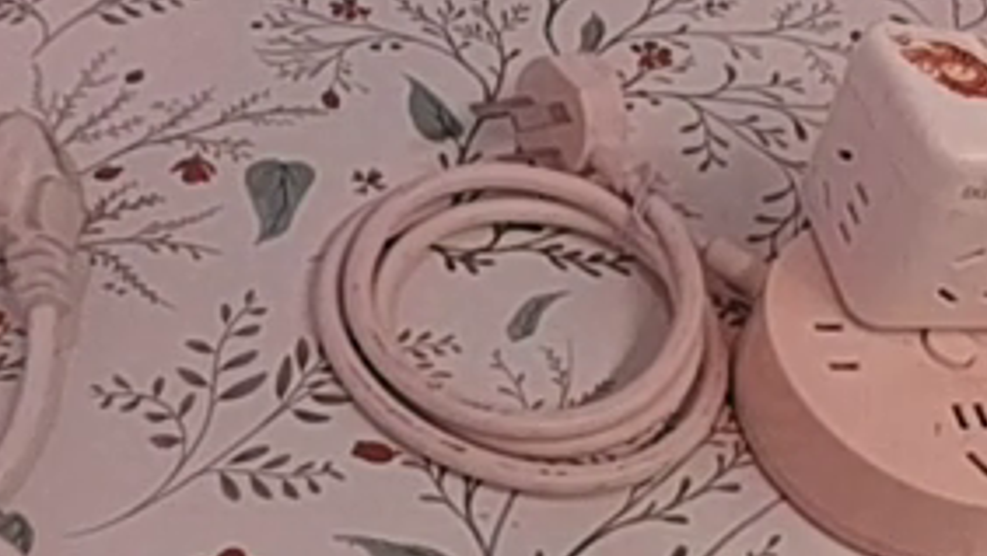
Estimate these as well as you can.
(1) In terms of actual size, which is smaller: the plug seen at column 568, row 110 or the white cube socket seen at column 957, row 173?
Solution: plug
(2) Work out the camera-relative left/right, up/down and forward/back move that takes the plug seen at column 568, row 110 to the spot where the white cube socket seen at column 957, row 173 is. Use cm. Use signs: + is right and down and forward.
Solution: (9.1, 2.0, -7.2)
